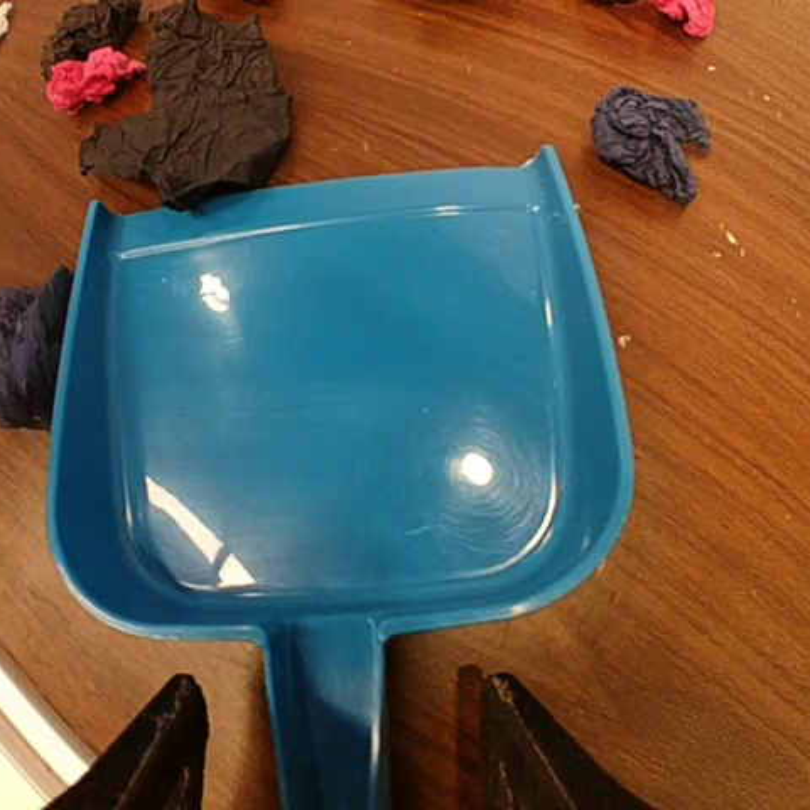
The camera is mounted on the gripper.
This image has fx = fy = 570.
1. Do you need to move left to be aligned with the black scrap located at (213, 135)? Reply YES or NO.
YES
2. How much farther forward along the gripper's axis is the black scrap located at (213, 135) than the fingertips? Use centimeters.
About 9.7 cm, forward only.
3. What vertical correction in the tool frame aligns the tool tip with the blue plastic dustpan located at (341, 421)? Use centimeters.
Go 3.4 cm up.
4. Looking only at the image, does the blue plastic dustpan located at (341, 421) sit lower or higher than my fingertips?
The blue plastic dustpan located at (341, 421) is higher in the image.
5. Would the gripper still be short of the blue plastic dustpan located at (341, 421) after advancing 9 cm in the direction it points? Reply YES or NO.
NO
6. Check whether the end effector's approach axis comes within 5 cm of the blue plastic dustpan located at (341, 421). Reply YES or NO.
YES
